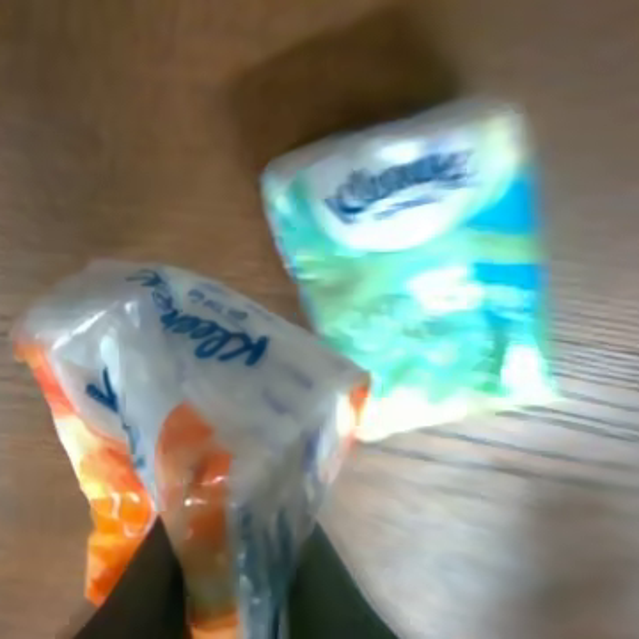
range to the packet at 400,203 - 4.9 in
the packet at 400,203 est. width - 2.1 in
